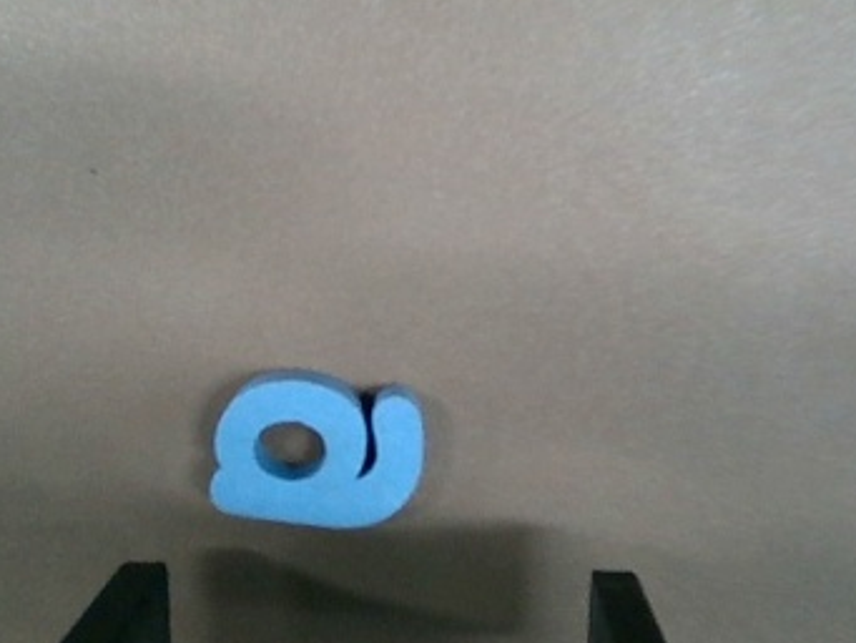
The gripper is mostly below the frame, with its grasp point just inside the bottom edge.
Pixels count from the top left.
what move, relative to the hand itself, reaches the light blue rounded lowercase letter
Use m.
0.002 metres to the left; 0.030 metres up; 0.006 metres back

